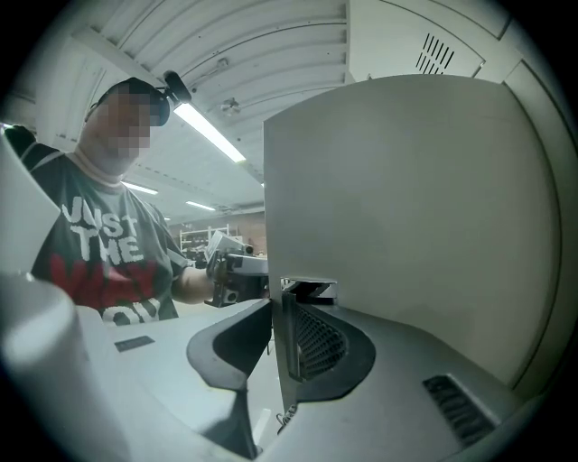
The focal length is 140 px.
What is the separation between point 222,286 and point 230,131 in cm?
229.0

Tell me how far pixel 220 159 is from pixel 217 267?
2.895 meters

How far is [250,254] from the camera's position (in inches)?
11.21

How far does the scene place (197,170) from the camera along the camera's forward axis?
2628 millimetres

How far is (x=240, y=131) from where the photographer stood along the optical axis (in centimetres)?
172.3

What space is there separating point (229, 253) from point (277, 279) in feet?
0.567

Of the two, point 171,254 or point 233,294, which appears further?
point 171,254

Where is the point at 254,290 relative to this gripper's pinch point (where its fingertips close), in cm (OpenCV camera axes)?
(-5.1, 5.1, 12.4)

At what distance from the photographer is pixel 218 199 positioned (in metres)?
4.325

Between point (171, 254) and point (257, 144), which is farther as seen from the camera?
point (257, 144)

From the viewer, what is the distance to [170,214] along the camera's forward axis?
4.549 metres

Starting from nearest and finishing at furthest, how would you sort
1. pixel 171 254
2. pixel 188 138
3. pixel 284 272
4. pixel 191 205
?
pixel 284 272 → pixel 171 254 → pixel 188 138 → pixel 191 205

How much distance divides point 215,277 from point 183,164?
10.614 ft

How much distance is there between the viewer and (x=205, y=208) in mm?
4481

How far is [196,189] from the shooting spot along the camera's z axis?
3.476 meters

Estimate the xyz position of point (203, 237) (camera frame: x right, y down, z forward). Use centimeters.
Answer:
(-315.6, 22.5, 474.3)

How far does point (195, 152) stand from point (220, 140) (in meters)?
1.087

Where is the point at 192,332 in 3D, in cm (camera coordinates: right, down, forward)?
(-4.7, 5.1, 5.1)

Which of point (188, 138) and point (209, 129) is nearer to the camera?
point (209, 129)

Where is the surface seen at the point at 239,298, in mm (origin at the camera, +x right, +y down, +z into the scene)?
(-86, 122, 229)

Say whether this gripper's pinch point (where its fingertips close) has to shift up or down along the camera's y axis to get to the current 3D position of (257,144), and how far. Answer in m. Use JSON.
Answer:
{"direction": "up", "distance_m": 1.551}

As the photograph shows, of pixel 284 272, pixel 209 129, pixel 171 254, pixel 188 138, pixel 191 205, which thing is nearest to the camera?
pixel 284 272

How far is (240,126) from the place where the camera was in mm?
1637

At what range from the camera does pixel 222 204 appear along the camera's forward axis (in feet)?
14.976

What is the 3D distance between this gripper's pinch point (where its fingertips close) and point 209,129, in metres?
1.833

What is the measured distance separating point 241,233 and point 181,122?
3946 millimetres
